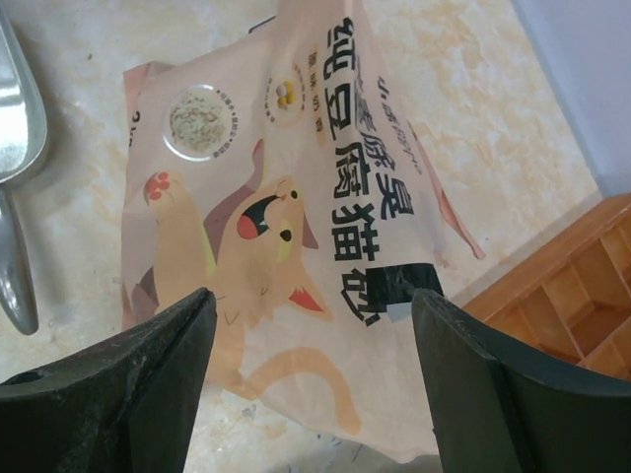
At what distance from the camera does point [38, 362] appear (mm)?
It's roughly 301mm from the lens.
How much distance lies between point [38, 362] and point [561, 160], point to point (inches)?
Best guess: 20.3in.
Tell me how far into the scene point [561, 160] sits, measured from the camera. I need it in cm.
It's about 45.3cm away.
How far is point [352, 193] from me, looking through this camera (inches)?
I'd say 8.0in.
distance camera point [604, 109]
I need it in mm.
The depth is 444mm.
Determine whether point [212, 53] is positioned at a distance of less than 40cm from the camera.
yes
